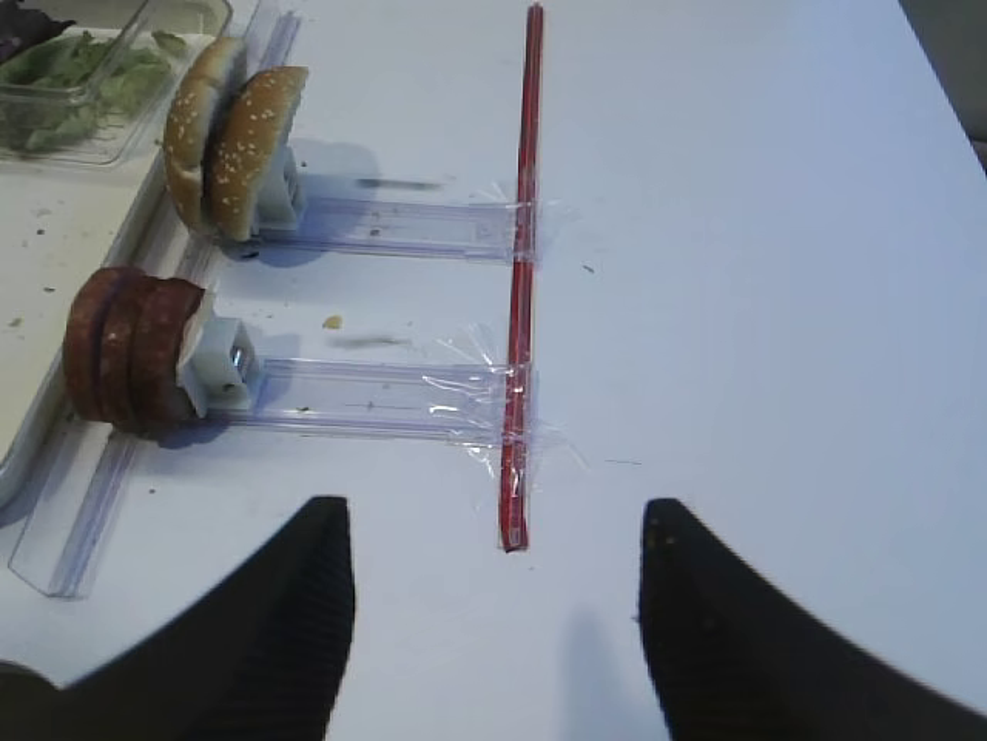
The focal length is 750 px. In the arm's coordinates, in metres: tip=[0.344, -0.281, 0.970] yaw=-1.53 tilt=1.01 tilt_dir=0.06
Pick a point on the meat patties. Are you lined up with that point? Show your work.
Meat patties: at (131, 348)
Spot straight below the gripper: (499, 716)
Gap right in the picture: about -0.137 m
Gap up in the picture: about 0.115 m
Picture right, in the arm's axes = (cos(yaw), sin(yaw)) = (cos(-1.53), sin(-1.53)) = (0.041, -0.999)
Picture up, in the arm's axes = (-sin(yaw), cos(yaw)) = (0.999, 0.041)
Move = gap right * picture right + gap up * picture up = -0.137 * (0.041, -0.999) + 0.115 * (0.999, 0.041) = (0.109, 0.142) m
New position = tip + move = (0.344, -0.281) + (0.109, 0.142) = (0.453, -0.139) m
Length of the move = sqrt(0.109^2 + 0.142^2) = 0.179 m
Lined up (within 0.02 m)? 0.179 >= 0.02, so no
